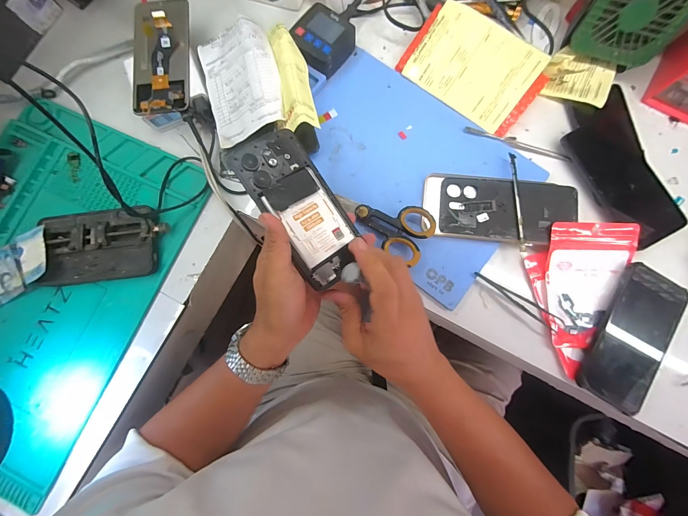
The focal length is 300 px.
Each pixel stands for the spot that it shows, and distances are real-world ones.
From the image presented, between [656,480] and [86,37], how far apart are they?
55.96 inches

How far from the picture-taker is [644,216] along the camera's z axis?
1.221 ft

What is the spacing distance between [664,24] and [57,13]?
0.808 m

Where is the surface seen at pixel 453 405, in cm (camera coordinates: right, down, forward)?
(11.2, 15.1, 30.9)

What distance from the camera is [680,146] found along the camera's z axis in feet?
1.308

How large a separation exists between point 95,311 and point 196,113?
0.283m

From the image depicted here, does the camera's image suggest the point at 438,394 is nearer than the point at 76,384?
Yes

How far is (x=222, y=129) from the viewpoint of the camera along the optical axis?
1.267 feet

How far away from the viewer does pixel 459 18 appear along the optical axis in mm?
388

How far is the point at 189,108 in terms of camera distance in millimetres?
384

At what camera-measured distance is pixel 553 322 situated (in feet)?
1.184

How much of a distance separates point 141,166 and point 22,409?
32.8 centimetres

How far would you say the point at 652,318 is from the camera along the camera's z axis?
34.9 cm

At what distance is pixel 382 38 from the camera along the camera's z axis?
0.433 meters

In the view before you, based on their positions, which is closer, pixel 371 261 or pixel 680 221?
pixel 371 261

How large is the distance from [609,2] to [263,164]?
445mm

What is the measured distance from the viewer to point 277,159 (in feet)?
1.015

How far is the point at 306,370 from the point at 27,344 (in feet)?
1.240

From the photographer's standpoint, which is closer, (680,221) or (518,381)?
(680,221)

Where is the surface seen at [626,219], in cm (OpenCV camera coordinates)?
(34.6, -4.7, 36.8)

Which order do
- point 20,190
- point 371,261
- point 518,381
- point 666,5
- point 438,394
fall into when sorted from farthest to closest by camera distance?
1. point 518,381
2. point 20,190
3. point 666,5
4. point 438,394
5. point 371,261

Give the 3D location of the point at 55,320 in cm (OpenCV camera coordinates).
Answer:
(-36.3, 7.9, 37.9)

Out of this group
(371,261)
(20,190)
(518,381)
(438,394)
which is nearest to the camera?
(371,261)
